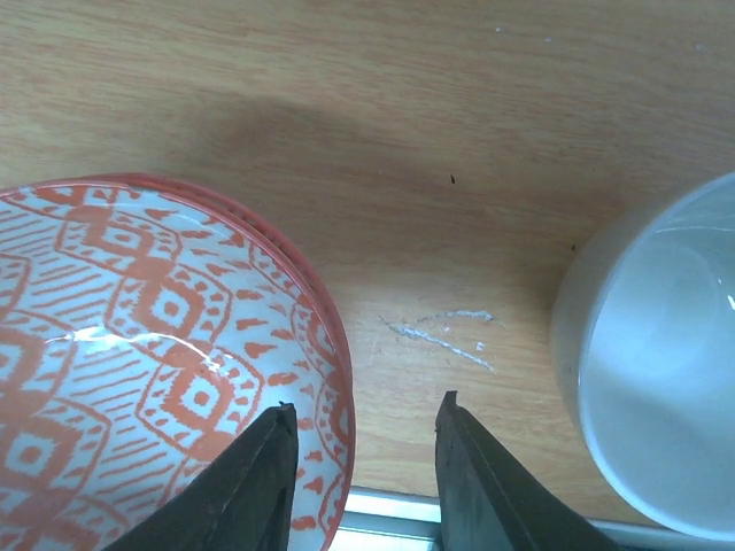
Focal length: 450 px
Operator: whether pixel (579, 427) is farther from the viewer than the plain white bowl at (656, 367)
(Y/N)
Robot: N
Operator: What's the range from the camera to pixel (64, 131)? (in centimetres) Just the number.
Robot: 16.8
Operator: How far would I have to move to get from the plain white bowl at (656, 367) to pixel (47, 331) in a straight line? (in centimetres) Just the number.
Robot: 22.2
